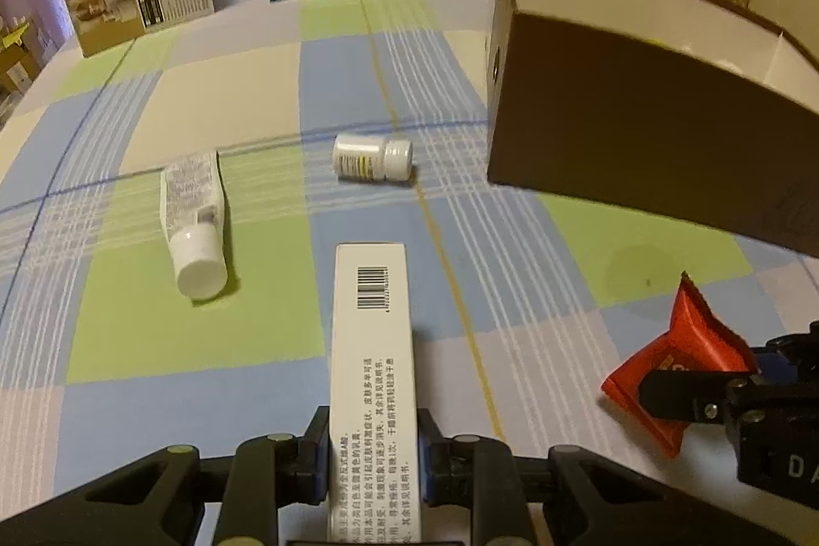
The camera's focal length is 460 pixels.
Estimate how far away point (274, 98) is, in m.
0.347
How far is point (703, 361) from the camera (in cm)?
13.5
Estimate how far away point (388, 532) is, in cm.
11.6
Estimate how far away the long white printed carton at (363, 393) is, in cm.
13.5
